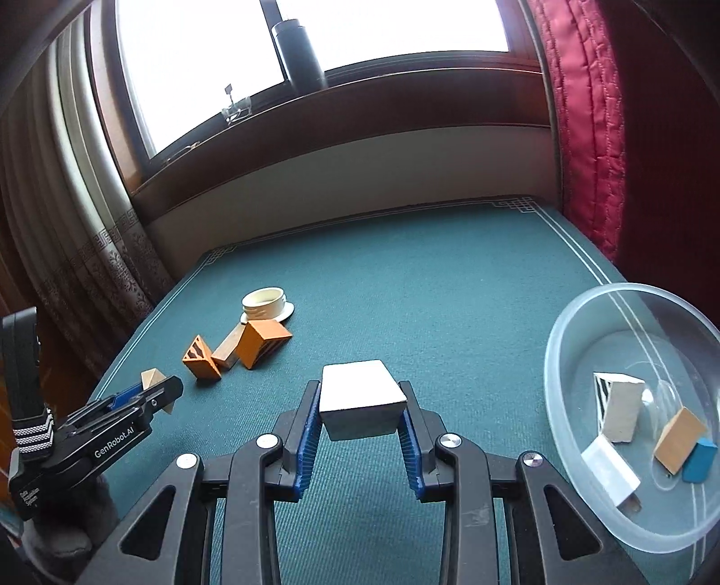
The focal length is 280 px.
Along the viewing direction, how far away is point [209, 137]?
Seen from the camera, point [209, 137] lies at a depth of 49.1 centimetres.
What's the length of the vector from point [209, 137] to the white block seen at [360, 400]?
The direct distance between point [209, 137] and the white block seen at [360, 400] works out to 70.9 centimetres.
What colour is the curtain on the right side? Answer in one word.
Red
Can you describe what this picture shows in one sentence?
A black gripper holds a white block over a green-covered table by a window, with orange and wooden blocks and a cup on a saucer to the left, another gripper at the left edge, and a clear tub of blocks on the right.
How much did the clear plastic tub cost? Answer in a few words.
Can't tell from the photo.
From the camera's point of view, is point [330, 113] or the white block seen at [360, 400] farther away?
Of the white block seen at [360, 400] and point [330, 113], the camera is farther from point [330, 113].
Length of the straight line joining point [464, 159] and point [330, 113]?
The straight-line distance between point [464, 159] and point [330, 113] is 25.4 centimetres.
